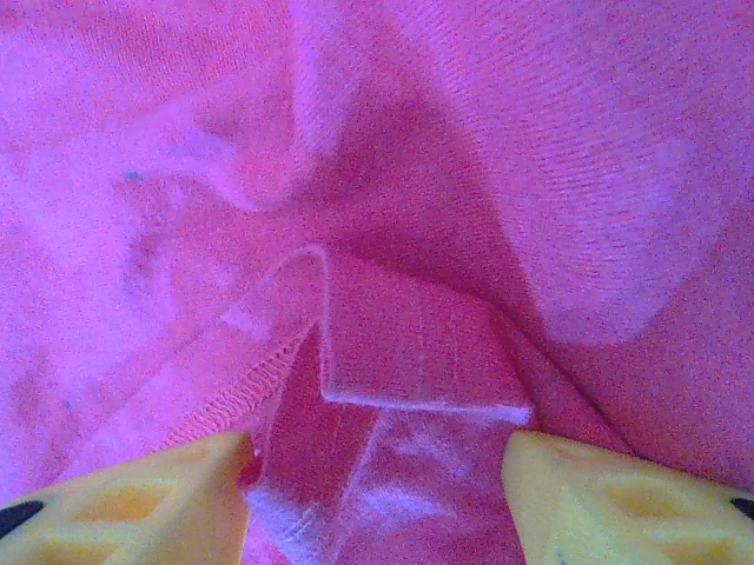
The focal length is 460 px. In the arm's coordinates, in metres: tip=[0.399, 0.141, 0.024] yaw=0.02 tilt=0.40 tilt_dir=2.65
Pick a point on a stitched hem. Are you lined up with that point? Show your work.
Stitched hem: pixel (401, 353)
Where the gripper would land: (383, 451)
Offset right in the image ≈ 0.006 m
Offset up in the image ≈ 0.026 m
Image right, in the arm's axes = (cos(yaw), sin(yaw)) = (cos(0.02), sin(0.02)) = (1.000, 0.020)
Image up, in the arm's axes = (-sin(yaw), cos(yaw)) = (-0.020, 1.000)
Move = offset right * image right + offset up * image up = 0.006 * (1.000, 0.020) + 0.026 * (-0.020, 1.000) = (0.005, 0.026) m
Goal = tip + move = (0.399, 0.141) + (0.005, 0.026) = (0.404, 0.167) m
Distance to move = sqrt(0.005^2 + 0.026^2) = 0.026 m
Lined up (within 0.02 m)? 0.026 >= 0.02, so no
